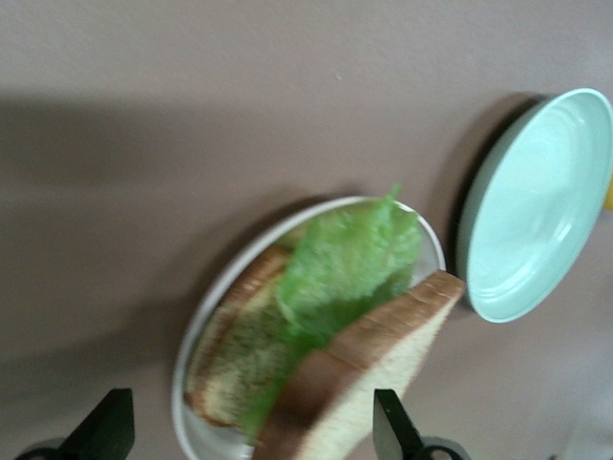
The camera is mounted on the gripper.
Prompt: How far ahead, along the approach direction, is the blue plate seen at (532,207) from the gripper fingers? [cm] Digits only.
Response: 20.8

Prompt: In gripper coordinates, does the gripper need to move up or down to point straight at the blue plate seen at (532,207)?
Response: up

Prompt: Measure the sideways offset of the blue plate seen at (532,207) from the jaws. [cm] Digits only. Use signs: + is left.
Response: -23.7

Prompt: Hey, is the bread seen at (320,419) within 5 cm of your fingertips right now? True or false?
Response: True.

